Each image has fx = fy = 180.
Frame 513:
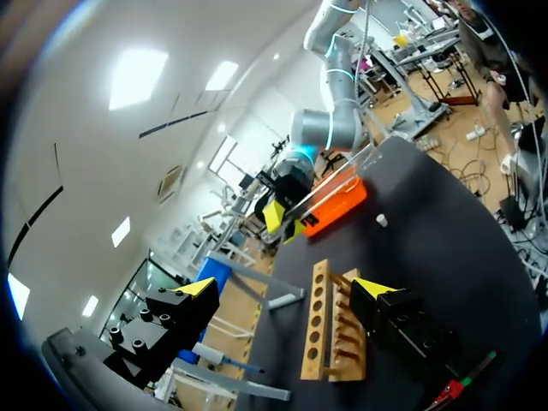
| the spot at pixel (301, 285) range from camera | 50.9 cm |
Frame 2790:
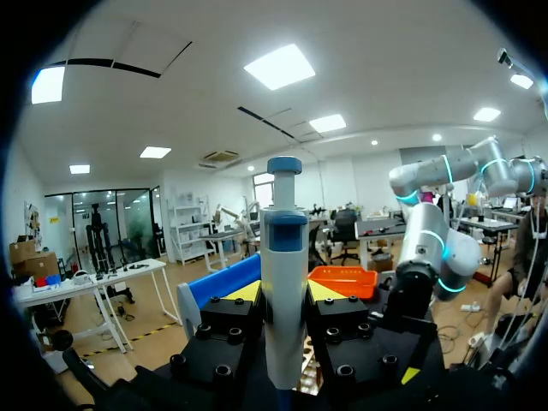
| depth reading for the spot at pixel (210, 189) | 531.4 cm |
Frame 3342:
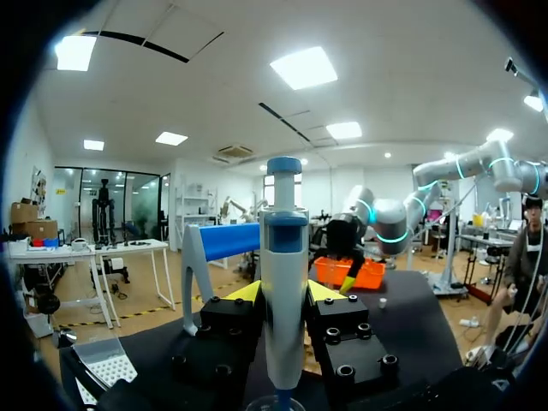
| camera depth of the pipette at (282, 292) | 9.1 cm |
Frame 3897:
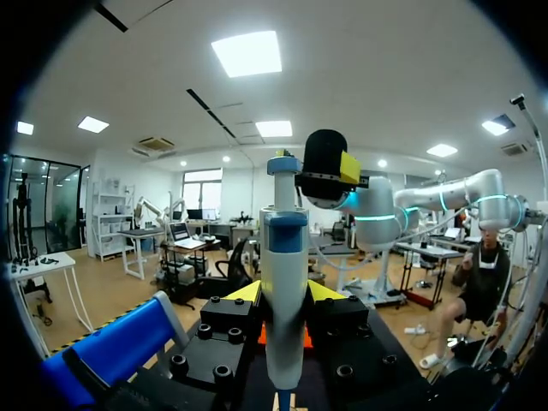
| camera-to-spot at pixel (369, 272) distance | 323.8 cm |
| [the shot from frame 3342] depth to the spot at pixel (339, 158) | 470.2 cm |
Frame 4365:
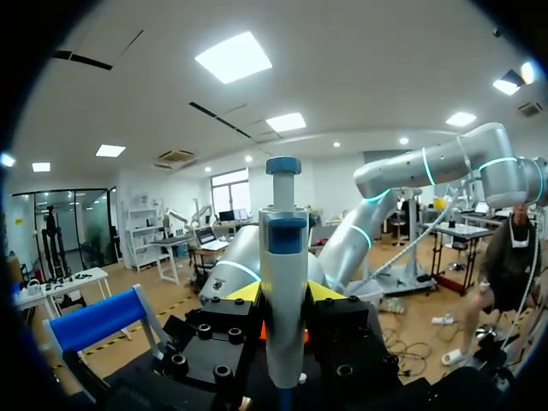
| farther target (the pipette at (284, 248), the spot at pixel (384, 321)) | the spot at pixel (384, 321) |
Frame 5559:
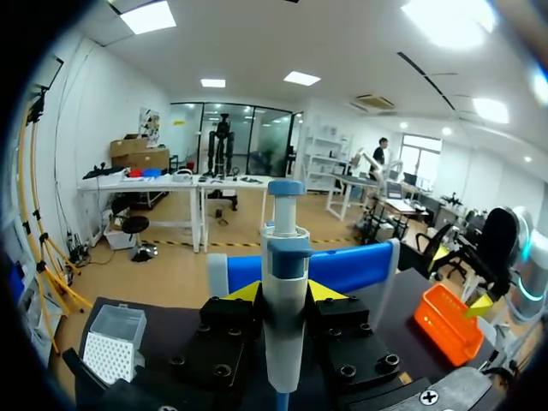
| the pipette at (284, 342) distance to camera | 8.3 cm |
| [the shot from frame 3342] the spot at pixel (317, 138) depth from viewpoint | 362.1 cm |
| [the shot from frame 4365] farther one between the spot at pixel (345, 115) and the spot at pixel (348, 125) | the spot at pixel (348, 125) |
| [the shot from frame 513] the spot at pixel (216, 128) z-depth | 405.4 cm |
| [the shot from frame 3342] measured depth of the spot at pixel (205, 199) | 494.1 cm |
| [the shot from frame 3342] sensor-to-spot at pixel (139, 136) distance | 257.8 cm |
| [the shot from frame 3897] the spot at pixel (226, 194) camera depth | 552.1 cm |
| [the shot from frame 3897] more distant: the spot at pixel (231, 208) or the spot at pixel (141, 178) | the spot at pixel (231, 208) |
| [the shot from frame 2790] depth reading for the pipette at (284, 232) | 7.8 cm |
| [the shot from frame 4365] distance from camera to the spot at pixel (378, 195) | 46.3 cm |
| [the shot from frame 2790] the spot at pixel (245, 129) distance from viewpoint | 299.7 cm |
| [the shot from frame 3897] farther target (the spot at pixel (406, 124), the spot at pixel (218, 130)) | the spot at pixel (218, 130) |
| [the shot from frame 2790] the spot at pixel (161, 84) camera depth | 125.5 cm |
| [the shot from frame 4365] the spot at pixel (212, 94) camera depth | 177.6 cm |
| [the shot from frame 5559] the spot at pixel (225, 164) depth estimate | 292.0 cm |
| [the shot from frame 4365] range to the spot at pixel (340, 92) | 205.4 cm |
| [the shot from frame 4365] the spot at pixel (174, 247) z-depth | 436.1 cm |
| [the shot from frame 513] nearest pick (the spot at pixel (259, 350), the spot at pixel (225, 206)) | the spot at pixel (259, 350) |
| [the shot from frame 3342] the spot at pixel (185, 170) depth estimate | 438.6 cm |
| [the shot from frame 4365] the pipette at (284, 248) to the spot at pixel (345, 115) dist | 340.7 cm |
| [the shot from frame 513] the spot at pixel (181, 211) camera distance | 484.5 cm |
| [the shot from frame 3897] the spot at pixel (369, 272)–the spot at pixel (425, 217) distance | 303.0 cm |
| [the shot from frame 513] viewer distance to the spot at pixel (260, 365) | 37.4 cm |
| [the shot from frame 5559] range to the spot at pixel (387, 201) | 184.0 cm |
